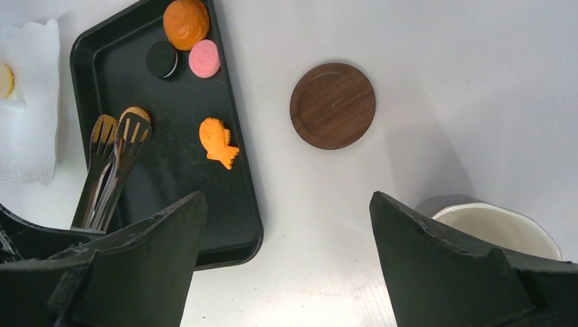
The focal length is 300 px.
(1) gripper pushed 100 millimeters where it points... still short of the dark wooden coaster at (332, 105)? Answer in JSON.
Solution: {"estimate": true}
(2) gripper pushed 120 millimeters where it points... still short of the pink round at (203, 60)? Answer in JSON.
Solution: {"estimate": true}
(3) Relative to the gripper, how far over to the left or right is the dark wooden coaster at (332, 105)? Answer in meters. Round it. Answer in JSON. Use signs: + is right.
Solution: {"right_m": 0.04}
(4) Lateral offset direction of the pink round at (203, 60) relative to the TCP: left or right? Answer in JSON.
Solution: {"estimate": "left"}
